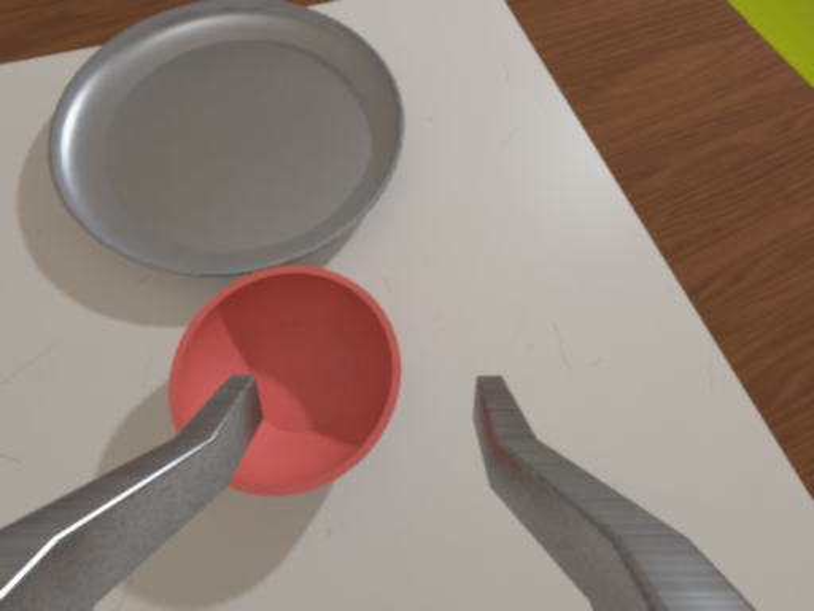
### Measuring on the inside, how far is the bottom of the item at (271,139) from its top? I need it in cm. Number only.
1.2

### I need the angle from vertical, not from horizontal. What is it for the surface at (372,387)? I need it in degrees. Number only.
44

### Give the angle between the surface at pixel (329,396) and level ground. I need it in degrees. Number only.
0

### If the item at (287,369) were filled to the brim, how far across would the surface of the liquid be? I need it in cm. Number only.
7.9

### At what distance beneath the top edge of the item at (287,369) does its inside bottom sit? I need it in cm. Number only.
2.4

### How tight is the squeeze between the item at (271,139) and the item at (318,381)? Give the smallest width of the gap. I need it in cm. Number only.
0.9

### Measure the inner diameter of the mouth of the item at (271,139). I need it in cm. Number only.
17.2

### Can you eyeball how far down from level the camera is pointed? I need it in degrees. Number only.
72

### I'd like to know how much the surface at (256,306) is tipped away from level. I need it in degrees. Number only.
55

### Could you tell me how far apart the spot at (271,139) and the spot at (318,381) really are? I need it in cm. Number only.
13.4

